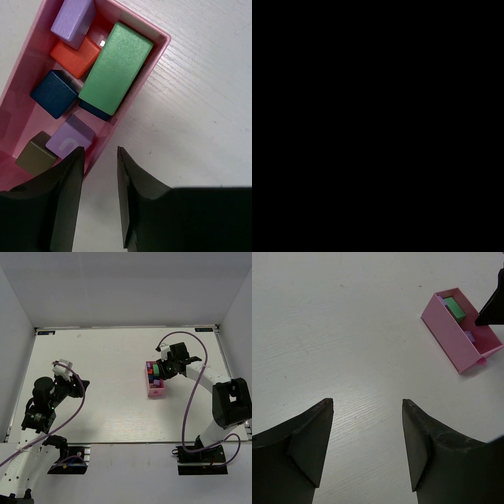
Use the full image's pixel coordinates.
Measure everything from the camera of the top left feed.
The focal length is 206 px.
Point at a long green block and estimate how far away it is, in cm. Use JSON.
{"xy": [115, 65], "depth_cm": 14.2}
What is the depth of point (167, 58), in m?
0.184
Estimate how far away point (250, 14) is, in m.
0.171
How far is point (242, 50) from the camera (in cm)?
17.8
